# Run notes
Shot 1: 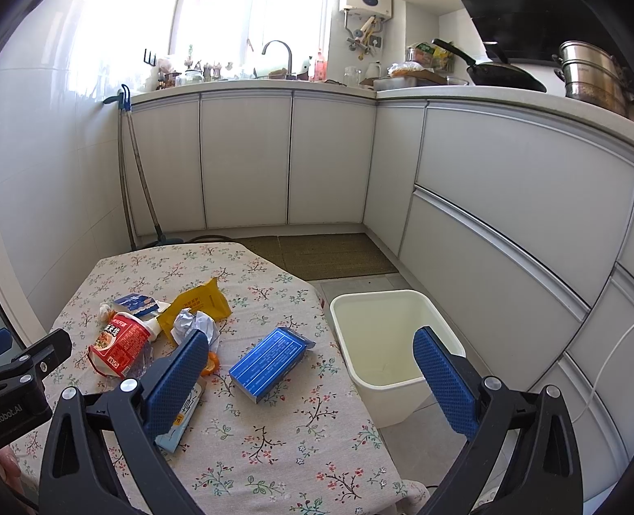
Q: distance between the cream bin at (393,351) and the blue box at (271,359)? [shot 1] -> Roughly 40.8 centimetres in a straight line.
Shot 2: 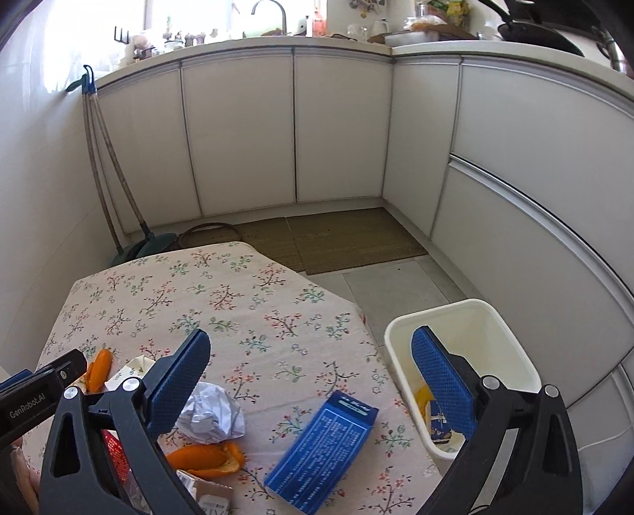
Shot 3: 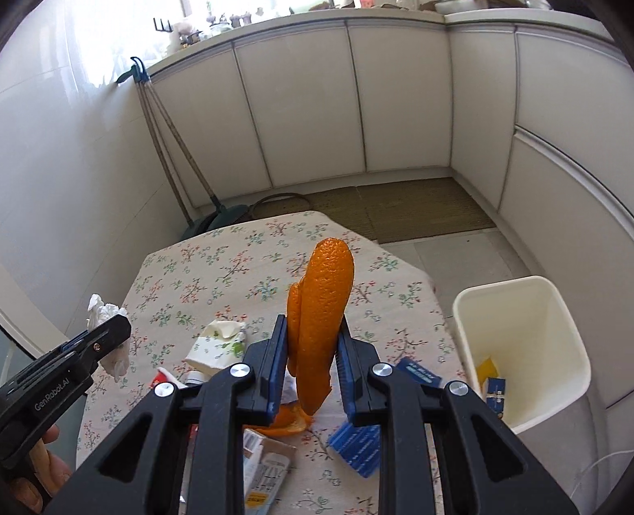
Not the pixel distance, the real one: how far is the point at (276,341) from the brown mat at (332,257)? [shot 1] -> Looks like 84.6 centimetres.
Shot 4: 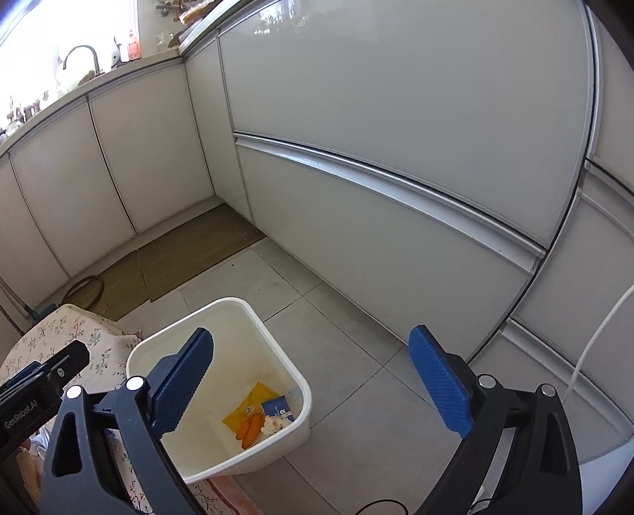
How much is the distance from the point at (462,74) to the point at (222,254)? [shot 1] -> ~159.6 centimetres
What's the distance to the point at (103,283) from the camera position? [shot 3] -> Estimated at 51.0 centimetres.
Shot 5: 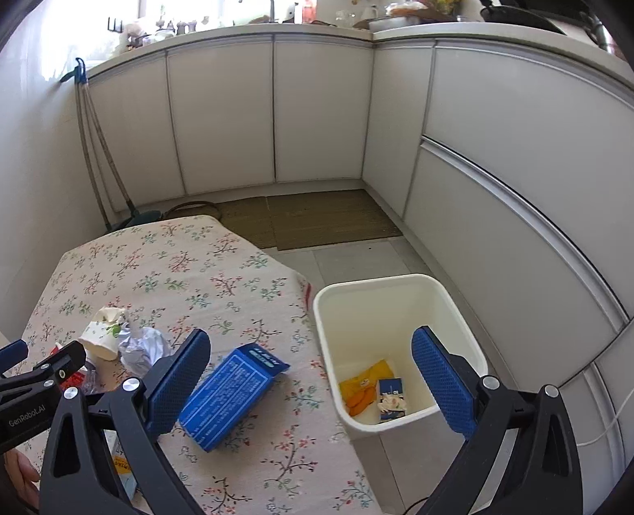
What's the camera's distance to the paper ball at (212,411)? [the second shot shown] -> Around 19.9 centimetres.
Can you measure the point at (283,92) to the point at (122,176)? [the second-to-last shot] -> Around 78.6 centimetres.
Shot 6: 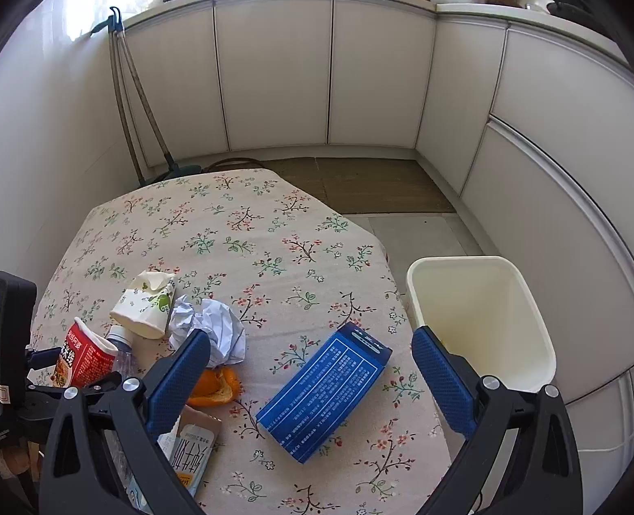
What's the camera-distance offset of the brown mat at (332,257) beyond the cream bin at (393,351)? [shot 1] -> by 56.6 centimetres
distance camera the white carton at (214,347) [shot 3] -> Estimated at 30.5 centimetres.
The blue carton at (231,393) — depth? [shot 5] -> 21.8 centimetres, roughly.
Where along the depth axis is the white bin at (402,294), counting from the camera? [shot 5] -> Somewhere near 42.1 centimetres.
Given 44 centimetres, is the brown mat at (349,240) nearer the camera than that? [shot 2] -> No
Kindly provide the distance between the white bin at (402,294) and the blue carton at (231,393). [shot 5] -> Straight line: 32.1 centimetres.
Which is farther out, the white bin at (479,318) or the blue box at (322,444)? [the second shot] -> The white bin sits farther back.
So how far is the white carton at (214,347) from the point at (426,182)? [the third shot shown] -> It comes to 111.0 centimetres.
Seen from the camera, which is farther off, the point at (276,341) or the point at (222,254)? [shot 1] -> The point at (222,254) sits farther back.
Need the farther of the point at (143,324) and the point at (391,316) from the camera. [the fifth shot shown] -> The point at (391,316) sits farther back.
